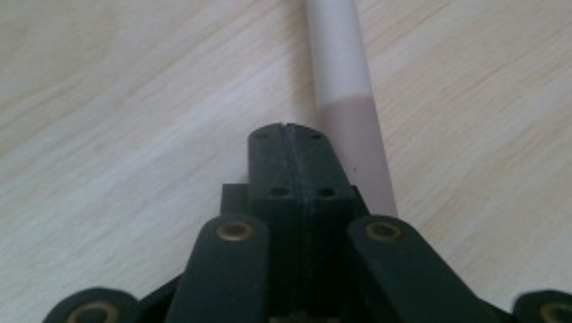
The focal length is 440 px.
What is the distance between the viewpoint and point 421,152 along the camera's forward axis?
0.431 feet

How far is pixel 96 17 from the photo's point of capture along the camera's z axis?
124 mm

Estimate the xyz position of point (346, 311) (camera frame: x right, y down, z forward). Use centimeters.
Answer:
(1.0, 2.6, 7.8)

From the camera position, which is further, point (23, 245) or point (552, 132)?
point (552, 132)

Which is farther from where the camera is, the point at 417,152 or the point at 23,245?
the point at 417,152

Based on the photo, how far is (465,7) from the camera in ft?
0.481

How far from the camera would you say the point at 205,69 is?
4.97 inches

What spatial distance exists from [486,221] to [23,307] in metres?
0.124

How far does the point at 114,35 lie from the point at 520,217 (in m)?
0.129

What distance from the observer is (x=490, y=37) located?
0.476ft

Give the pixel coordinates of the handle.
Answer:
(334, 43)

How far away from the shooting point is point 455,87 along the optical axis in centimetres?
13.8

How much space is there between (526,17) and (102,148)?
14.1 centimetres

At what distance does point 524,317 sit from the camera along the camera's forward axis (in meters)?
0.061

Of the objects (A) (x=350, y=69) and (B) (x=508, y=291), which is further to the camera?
(B) (x=508, y=291)

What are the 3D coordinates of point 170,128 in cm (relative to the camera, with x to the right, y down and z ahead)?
(-3.3, -0.9, 12.0)

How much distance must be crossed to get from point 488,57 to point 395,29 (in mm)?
31

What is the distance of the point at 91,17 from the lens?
12.4 centimetres
